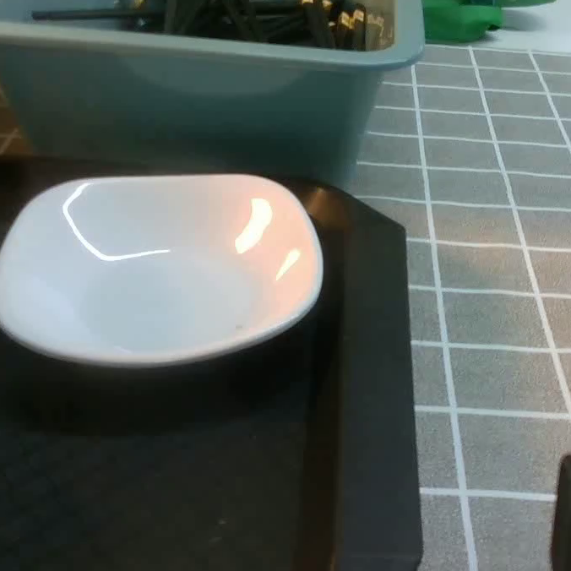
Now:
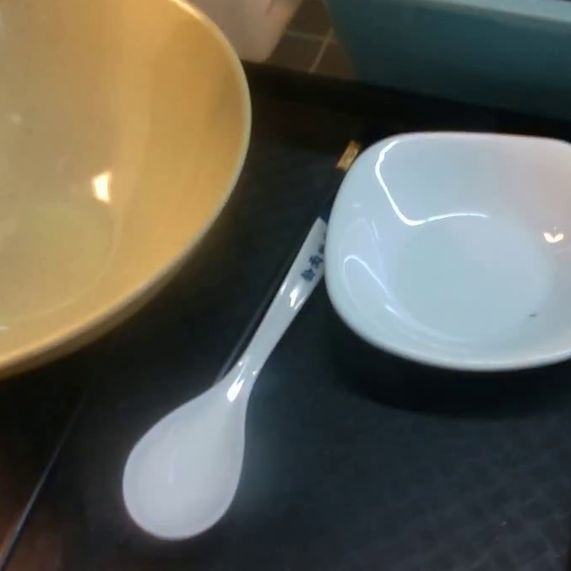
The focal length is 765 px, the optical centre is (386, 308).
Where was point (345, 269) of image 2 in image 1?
[18, 295]
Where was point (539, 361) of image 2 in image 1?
[238, 343]
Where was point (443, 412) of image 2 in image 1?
[146, 428]
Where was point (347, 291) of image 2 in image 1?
[19, 312]
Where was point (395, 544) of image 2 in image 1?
[90, 567]
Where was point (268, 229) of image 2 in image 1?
out of view
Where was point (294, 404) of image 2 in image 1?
out of view
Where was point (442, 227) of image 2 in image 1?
[136, 265]
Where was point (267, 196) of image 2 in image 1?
out of view
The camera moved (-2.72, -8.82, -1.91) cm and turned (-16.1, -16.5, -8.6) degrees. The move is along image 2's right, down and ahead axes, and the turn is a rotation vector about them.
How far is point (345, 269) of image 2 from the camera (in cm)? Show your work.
Same point in image 1: (18, 295)
Lens distortion: small
Without the rotation = (18, 295) rotated by (16.1, 16.5, 8.6) degrees = (272, 46)
Disparity in y = 46 - 269 = -223 px
Pixels from centre = 46 - 308 = -262 px
Depth = (focal length * move down - pixels from centre * move ahead) / disparity = (765 * (-8.82) - (-262) * (-1.91)) / (-223) = (-6747.3 - 500.42) / (-223) = -7247.72 / (-223) = 32.5 cm
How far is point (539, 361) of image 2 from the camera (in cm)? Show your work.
Same point in image 1: (238, 343)
Lens distortion: small
Without the rotation = (238, 343) rotated by (16.1, 16.5, 8.6) degrees = (473, 119)
Disparity in y = 119 - 361 = -242 px
Pixels from centre = 119 - 308 = -189 px
Depth = (focal length * move down - pixels from centre * move ahead) / disparity = (765 * (-8.82) - (-189) * (-1.91)) / (-242) = (-6747.3 - 360.99) / (-242) = -7108.29 / (-242) = 29.4 cm
